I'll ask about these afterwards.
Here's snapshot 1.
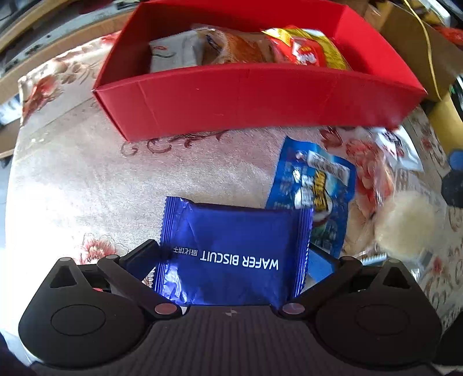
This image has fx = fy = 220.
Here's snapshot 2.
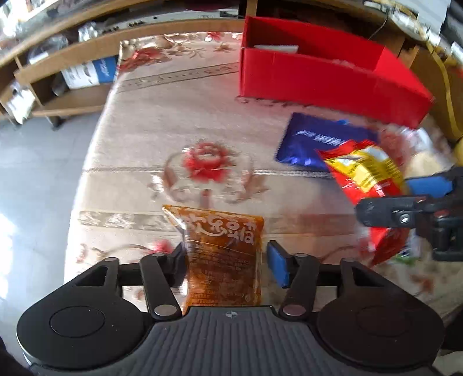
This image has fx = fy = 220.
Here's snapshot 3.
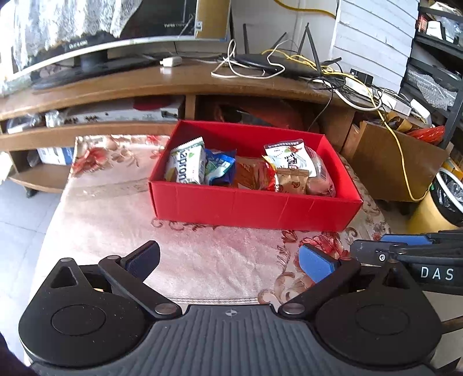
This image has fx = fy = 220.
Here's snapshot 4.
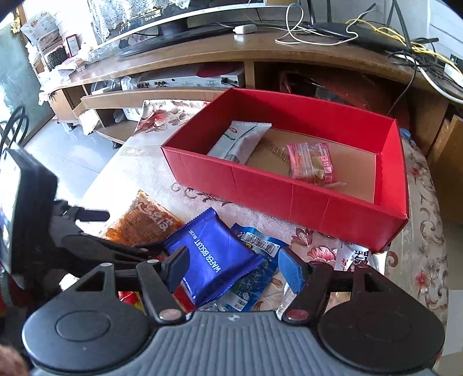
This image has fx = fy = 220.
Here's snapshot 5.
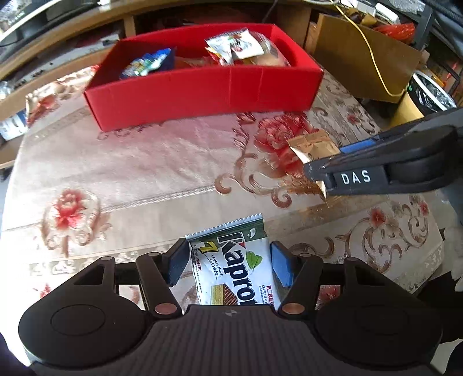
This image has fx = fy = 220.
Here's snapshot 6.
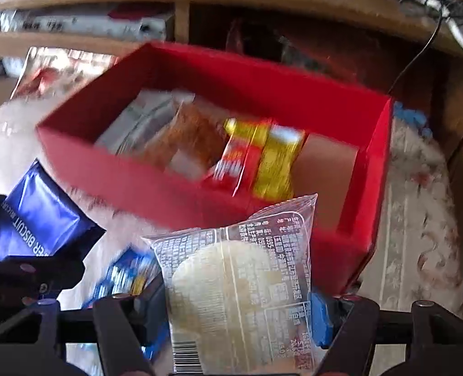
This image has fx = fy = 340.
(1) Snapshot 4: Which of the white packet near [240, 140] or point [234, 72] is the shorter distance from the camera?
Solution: The white packet near [240, 140]
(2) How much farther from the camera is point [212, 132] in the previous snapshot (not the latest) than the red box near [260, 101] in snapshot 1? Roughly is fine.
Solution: 10 cm
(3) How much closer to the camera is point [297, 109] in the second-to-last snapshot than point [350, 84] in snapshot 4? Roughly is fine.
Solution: 9 cm
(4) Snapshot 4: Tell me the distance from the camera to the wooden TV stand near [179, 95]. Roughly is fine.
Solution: 43 cm
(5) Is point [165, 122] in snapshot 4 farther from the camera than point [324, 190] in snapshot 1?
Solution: Yep
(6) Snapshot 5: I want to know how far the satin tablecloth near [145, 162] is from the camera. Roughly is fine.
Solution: 22 cm
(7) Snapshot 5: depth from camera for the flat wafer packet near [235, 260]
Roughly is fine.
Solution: 14 cm
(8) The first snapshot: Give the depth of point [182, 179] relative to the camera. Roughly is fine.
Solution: 17 cm
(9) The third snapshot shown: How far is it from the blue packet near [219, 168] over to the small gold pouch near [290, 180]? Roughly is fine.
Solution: 10 cm
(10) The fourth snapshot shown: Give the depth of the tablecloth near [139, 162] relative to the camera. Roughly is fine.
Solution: 35 cm
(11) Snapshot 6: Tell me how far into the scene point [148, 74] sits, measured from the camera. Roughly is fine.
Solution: 38 cm
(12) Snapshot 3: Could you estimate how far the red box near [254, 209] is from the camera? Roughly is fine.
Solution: 27 cm
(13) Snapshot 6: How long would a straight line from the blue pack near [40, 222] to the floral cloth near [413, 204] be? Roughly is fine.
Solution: 32 cm
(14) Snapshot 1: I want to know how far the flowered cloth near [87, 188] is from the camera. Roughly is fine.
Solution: 16 cm
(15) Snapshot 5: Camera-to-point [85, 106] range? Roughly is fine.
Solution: 27 cm
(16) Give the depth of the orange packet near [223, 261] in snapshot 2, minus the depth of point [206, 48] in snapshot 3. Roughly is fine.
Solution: -55 cm
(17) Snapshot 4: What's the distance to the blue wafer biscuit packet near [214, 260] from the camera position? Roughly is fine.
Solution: 21 cm
